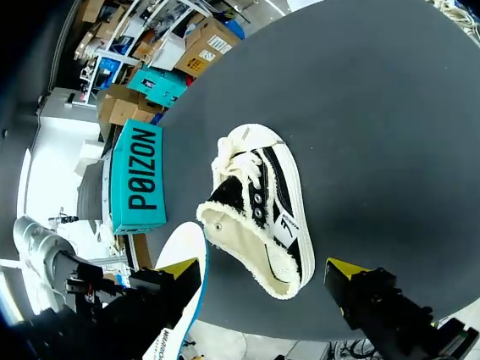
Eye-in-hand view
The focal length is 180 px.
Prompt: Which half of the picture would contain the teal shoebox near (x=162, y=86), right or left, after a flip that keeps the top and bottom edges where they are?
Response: right

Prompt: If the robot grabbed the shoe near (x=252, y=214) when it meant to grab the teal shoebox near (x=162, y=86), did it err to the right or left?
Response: right

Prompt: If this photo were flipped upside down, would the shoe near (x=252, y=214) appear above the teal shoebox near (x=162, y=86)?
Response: yes

